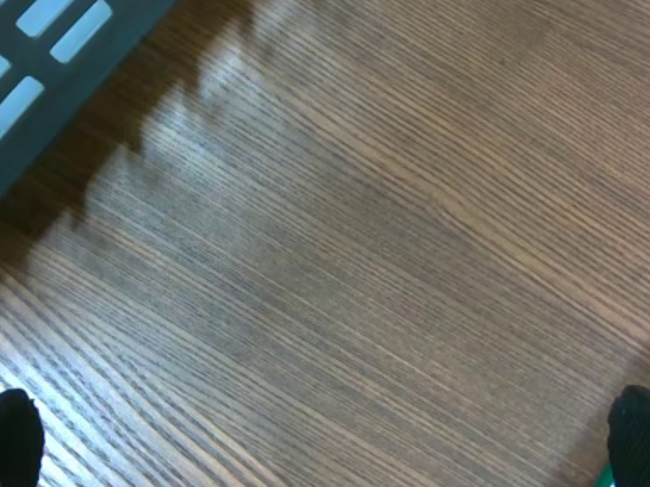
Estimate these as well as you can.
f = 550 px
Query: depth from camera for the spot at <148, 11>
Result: 230 millimeters
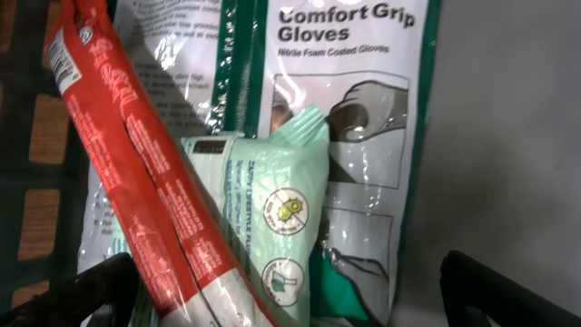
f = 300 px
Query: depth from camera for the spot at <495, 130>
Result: 108 millimeters
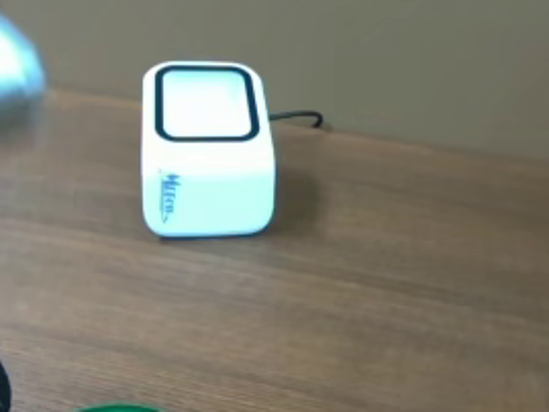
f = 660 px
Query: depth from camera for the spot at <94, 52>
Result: 663 millimeters
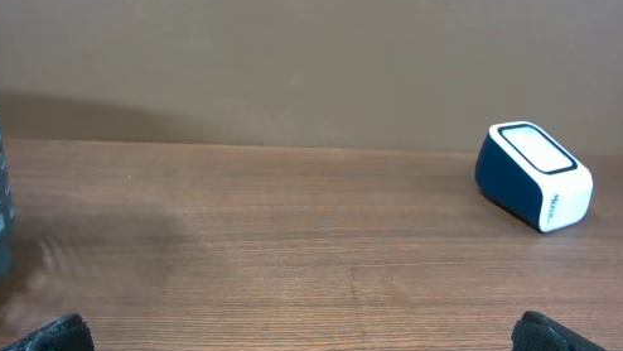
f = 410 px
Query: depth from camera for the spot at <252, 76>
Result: 586 millimeters
